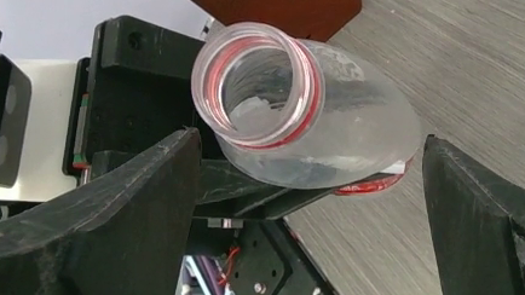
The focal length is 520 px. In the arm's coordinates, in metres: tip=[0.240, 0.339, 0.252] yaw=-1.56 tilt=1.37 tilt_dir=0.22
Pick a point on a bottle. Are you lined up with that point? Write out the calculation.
Bottle: pixel (310, 116)
Going straight down, the gripper lands at: (307, 147)
Gap right in the picture: about 0.010 m
Gap up in the picture: about 0.005 m
Picture right, in the arm's axes = (cos(yaw), sin(yaw)) = (cos(-1.56), sin(-1.56)) = (0.011, -1.000)
Picture up, in the arm's axes = (-sin(yaw), cos(yaw)) = (1.000, 0.011)
Move = gap right * picture right + gap up * picture up = 0.010 * (0.011, -1.000) + 0.005 * (1.000, 0.011) = (0.005, -0.010) m
Goal = tip + move = (0.240, 0.339) + (0.005, -0.010) = (0.245, 0.329) m
Length of the move = sqrt(0.005^2 + (-0.010)^2) = 0.011 m
Lined up (within 0.02 m)? 0.011 < 0.02, so yes
